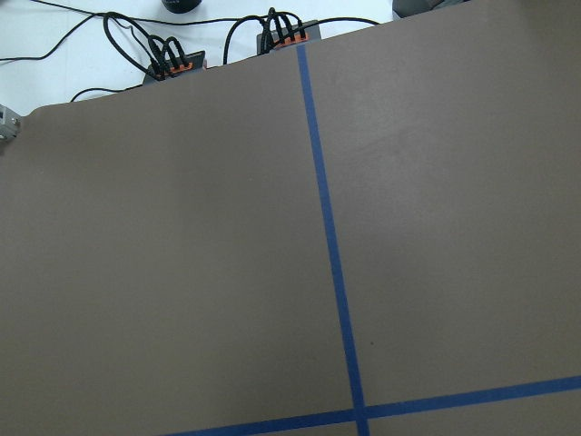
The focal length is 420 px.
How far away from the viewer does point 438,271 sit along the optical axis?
392mm

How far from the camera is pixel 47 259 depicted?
0.47 m

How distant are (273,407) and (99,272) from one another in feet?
0.77

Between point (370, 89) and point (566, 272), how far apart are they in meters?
0.26

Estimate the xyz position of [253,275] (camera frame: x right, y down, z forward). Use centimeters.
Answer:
(-3.7, 6.0, 42.3)

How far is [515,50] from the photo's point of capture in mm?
441

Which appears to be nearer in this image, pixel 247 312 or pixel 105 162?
pixel 247 312

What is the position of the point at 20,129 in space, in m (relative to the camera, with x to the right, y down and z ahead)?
(-0.345, -0.111, 0.532)

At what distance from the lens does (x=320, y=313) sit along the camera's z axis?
40.0 cm

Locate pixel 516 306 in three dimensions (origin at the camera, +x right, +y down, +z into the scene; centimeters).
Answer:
(20.1, 8.0, 37.1)

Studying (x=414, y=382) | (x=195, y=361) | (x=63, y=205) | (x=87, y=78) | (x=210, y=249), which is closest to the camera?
(x=414, y=382)

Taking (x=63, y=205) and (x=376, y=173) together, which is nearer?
(x=376, y=173)

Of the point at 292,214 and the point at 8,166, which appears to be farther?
the point at 8,166

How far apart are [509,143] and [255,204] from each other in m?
0.26

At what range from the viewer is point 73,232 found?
0.48 meters

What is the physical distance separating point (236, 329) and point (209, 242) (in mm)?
94

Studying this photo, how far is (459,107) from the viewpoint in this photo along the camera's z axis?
0.43m

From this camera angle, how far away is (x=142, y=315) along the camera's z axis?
0.43 metres

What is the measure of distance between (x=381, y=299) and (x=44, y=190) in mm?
411

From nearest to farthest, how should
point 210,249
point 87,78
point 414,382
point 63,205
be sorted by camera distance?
point 414,382 < point 210,249 < point 63,205 < point 87,78

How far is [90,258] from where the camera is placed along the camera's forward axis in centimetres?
46.4

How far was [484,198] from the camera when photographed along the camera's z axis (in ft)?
1.32

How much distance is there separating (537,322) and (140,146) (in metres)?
0.45
